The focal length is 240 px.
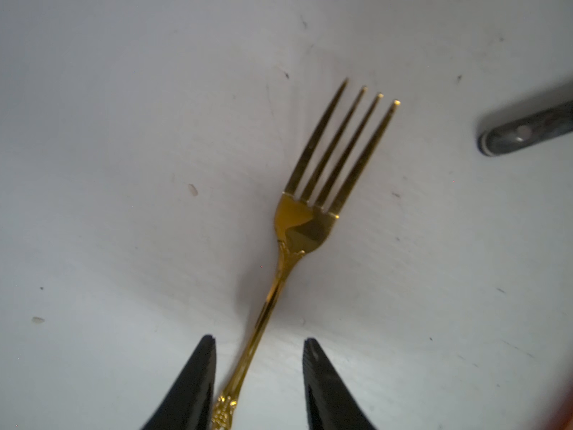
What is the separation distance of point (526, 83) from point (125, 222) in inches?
7.32

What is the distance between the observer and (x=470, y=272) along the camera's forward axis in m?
0.12

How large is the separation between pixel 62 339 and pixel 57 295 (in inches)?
0.86

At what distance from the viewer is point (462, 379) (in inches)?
4.88

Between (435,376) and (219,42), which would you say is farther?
(435,376)

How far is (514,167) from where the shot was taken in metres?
0.12

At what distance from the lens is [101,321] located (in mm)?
112

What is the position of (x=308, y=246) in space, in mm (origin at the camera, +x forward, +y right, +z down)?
(112, 9, 13)

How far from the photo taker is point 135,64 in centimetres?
10.1

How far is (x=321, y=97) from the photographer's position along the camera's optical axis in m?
0.11

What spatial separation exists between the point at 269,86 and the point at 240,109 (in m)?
0.02

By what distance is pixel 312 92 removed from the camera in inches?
4.22

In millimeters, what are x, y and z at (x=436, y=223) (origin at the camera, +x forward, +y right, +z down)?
(116, 66, 3)

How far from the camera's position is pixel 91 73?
0.10m

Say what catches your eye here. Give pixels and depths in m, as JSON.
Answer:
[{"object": "gold fork", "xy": [308, 219], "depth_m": 0.112}]

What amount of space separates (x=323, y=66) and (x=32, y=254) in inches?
6.37
